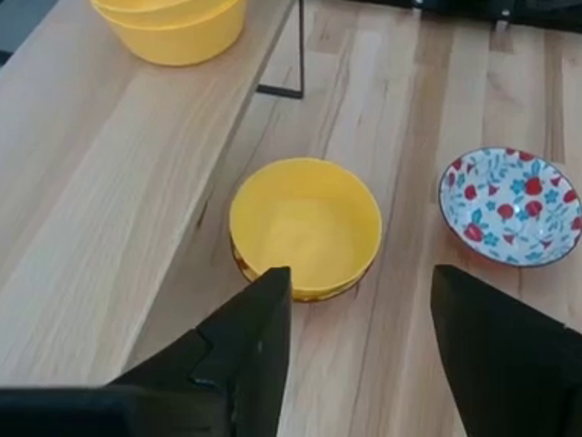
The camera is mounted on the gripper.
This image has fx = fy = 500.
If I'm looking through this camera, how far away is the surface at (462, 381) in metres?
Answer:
about 0.089 metres
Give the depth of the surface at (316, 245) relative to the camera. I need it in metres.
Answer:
about 0.427 metres
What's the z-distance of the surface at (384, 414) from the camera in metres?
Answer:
about 0.382 metres
